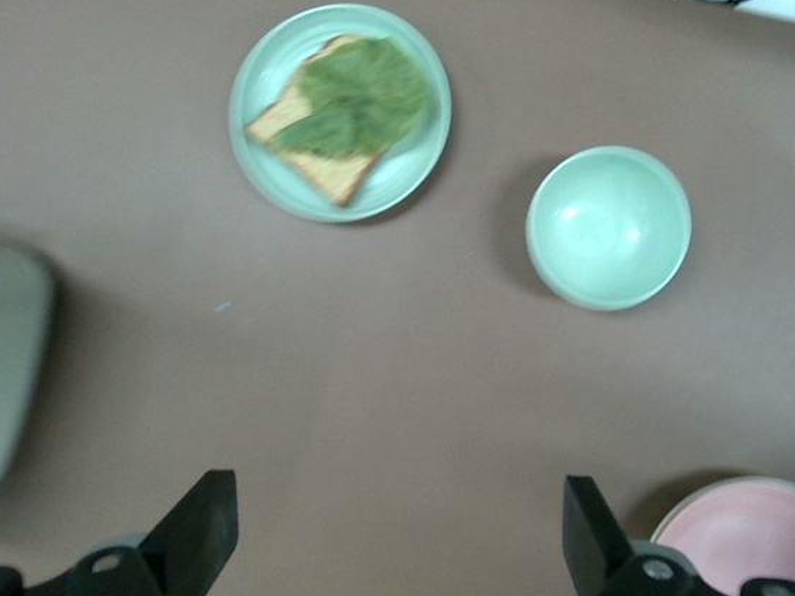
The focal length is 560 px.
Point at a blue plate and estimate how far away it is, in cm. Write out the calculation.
Location: (302, 35)
Edges: (229, 113), (450, 113)
Size in the image = 450 - 229 = 221 px
True size ~ 20.5 cm
Distance from the camera = focal length * true size / size in the image = 560 * 20.5 / 221 = 51.9 cm
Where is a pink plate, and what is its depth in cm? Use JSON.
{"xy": [744, 529], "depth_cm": 50.0}
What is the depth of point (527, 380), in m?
0.523
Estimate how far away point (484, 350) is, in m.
0.525
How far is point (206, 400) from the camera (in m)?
0.535
